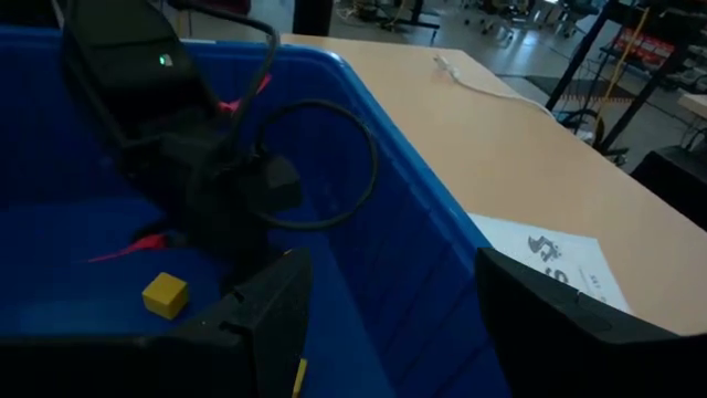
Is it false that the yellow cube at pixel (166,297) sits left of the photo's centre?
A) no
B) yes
A

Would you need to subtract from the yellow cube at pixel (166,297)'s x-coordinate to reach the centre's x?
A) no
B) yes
A

